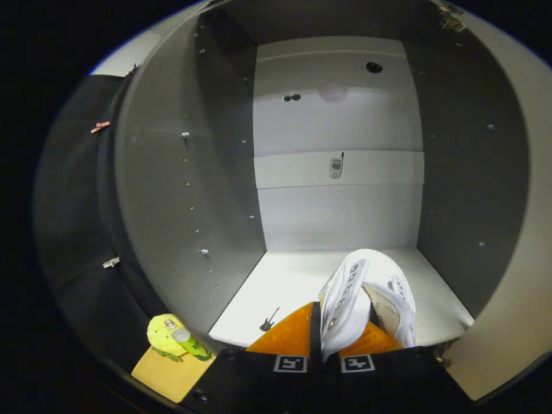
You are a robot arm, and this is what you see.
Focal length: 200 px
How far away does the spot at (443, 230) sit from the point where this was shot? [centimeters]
approx. 22.9 cm
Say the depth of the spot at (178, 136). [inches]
approx. 8.0 in
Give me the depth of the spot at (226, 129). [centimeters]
approx. 29.5 cm
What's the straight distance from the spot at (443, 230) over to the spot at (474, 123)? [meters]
approx. 0.195 m
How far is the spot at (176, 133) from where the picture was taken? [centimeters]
approx. 20.0 cm
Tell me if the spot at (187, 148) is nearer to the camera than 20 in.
yes
